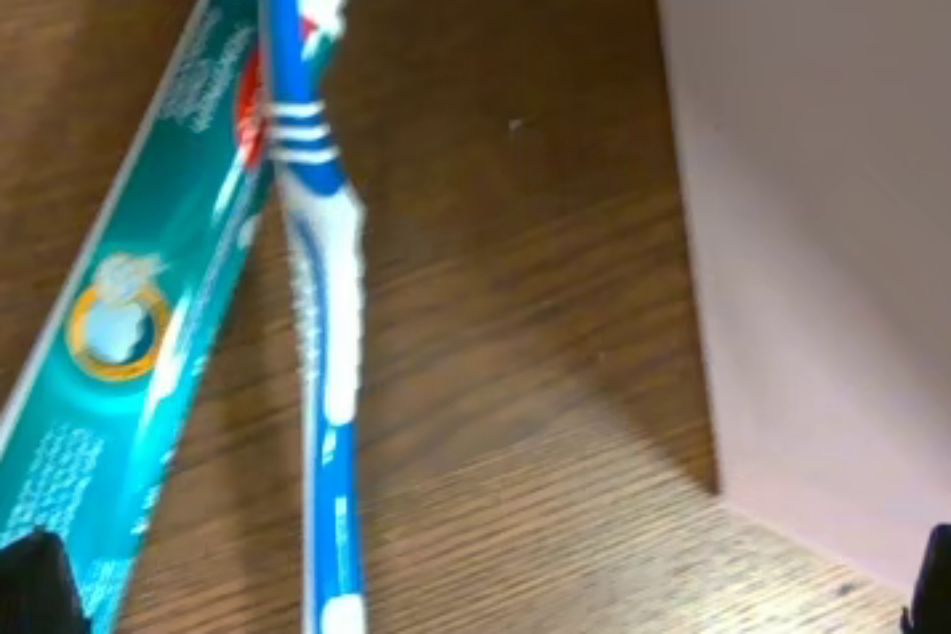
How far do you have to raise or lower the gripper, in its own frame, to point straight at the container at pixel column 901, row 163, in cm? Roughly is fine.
3 cm up

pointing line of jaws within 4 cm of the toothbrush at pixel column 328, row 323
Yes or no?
yes

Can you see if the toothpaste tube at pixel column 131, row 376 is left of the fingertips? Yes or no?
yes

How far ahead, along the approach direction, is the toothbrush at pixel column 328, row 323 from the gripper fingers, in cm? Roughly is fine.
5 cm

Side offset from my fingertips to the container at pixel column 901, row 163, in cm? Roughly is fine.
6 cm to the right

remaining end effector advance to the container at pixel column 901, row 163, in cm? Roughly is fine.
5 cm

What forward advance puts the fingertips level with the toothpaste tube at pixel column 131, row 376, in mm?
38 mm

